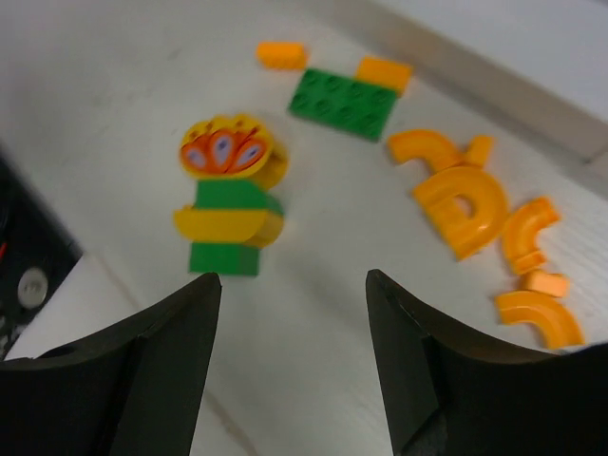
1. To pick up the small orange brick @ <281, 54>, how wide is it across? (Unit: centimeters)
1.7 centimeters
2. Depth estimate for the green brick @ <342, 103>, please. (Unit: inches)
9.1 inches
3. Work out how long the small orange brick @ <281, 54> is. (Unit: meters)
0.034 meters
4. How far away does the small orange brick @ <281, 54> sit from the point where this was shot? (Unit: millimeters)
243 millimeters
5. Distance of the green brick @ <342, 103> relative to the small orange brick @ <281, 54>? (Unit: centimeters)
5.4 centimeters
